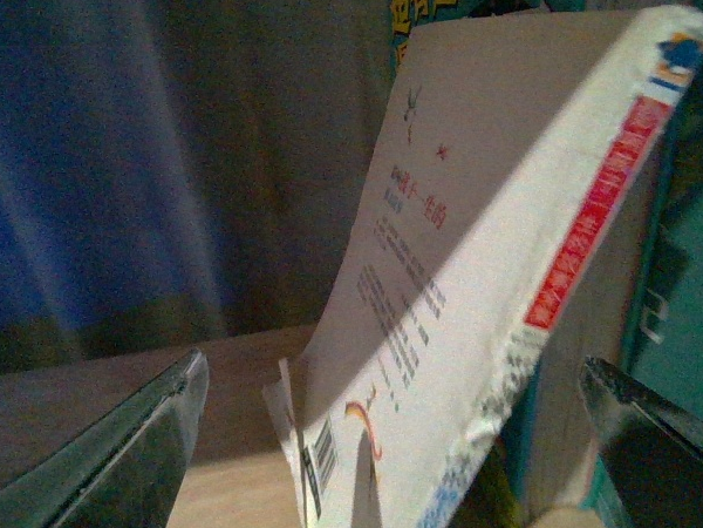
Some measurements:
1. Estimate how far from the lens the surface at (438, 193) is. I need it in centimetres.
14.4 centimetres
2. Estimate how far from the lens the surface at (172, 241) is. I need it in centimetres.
44.3 centimetres
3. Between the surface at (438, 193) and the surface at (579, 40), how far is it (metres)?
0.058 metres
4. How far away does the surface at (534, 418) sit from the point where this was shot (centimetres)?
17.6 centimetres
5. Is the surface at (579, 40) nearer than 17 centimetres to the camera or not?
Yes
